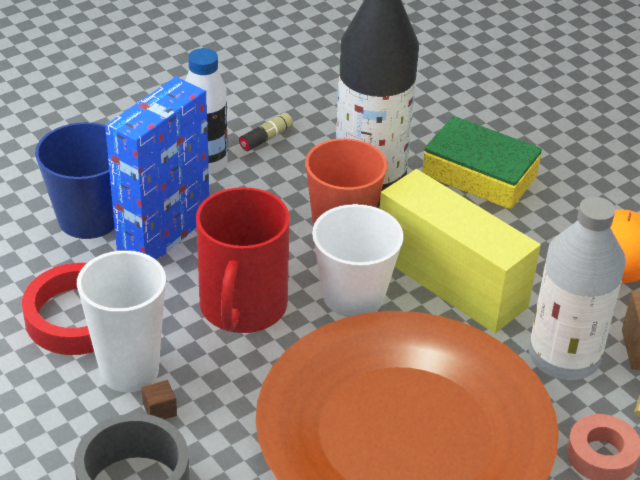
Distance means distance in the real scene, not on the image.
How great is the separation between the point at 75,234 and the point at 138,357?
0.747ft

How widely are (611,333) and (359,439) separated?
28.1 centimetres

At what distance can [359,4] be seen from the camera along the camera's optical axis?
1.698 metres

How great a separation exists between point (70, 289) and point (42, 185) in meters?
0.165

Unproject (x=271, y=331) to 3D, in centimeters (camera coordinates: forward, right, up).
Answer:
(126.3, -4.6, -8.6)

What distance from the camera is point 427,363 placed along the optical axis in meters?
1.231

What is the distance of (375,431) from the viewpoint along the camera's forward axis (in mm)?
1171

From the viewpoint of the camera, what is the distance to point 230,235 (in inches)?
50.59

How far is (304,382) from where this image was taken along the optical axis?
120.1cm

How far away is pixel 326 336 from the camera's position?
48.61 inches

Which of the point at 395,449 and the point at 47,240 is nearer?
the point at 395,449

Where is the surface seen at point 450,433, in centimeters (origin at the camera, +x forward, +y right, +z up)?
(117.2, 11.4, -16.9)

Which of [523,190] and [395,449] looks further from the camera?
[523,190]

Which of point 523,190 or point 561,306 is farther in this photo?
point 523,190

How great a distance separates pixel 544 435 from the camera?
3.790 ft

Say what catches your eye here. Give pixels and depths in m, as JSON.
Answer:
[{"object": "battery", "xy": [265, 131], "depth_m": 1.467}]

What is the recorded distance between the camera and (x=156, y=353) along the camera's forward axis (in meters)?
1.187

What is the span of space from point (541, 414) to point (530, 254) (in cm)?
15.4
